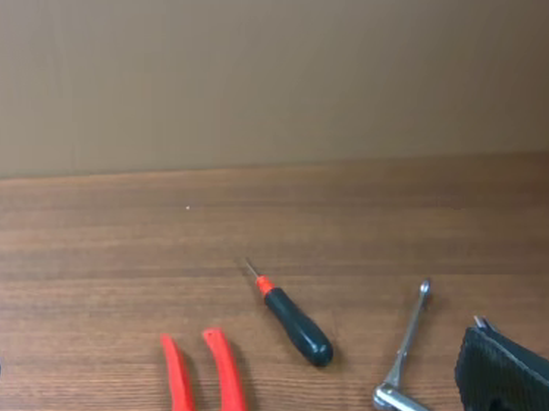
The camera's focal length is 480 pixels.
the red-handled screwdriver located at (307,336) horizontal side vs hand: right
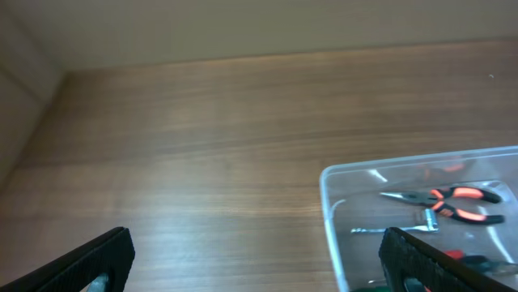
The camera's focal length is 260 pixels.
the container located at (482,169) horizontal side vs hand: right
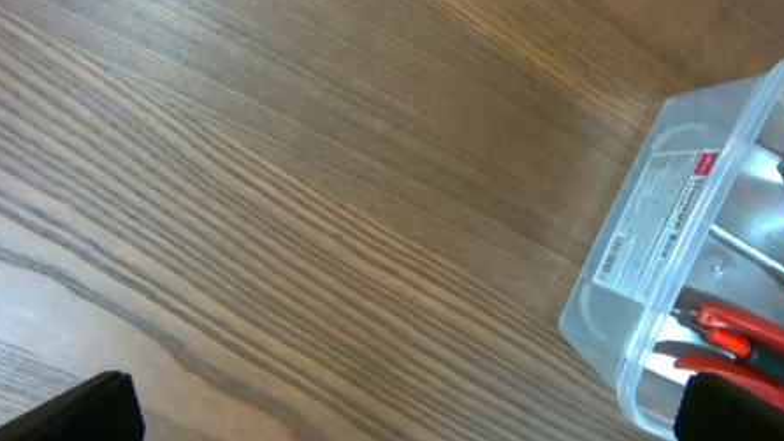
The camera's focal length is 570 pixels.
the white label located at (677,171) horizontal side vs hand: right
